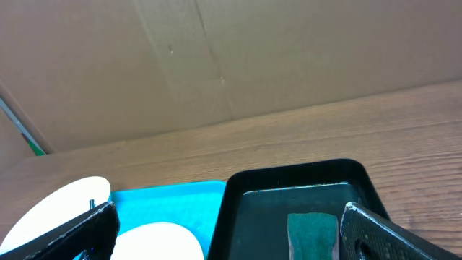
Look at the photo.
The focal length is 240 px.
distance from fingertips to the tray at pixel column 271, row 192, in centimeters?
=> 27.7 cm.
